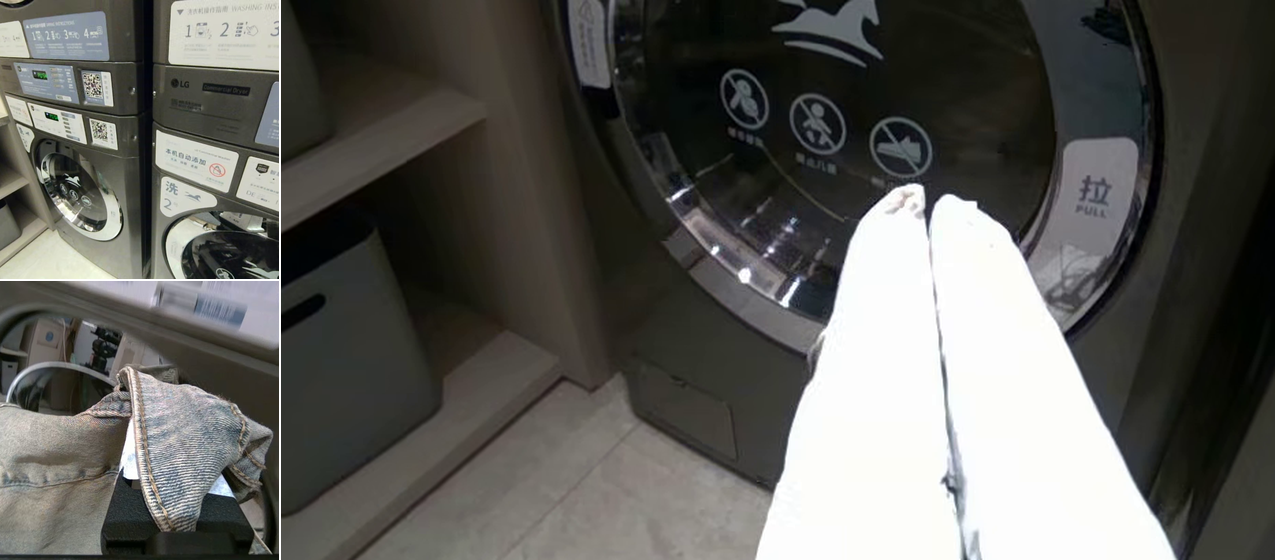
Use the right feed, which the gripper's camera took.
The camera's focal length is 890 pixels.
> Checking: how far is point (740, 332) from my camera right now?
0.963 meters
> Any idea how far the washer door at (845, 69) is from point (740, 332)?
0.351 meters
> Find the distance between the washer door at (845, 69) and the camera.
0.705 meters
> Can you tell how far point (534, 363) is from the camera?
1.306 meters
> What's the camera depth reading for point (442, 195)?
1.211 meters
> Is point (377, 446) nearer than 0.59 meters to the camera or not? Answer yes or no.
No
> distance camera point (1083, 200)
0.641 meters
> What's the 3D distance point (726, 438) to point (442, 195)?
0.493 meters
